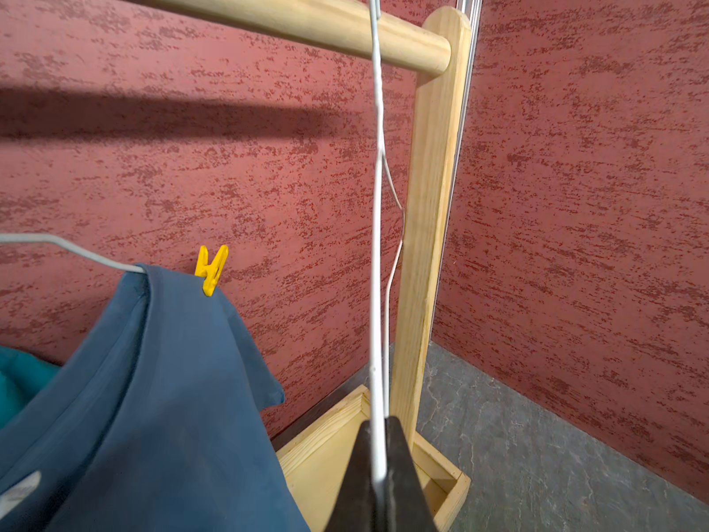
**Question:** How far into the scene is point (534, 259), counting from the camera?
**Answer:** Roughly 574 mm

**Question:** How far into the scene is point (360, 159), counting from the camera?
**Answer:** Roughly 476 mm

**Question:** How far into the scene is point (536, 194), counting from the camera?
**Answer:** Roughly 538 mm

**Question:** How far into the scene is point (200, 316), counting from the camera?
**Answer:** Roughly 270 mm

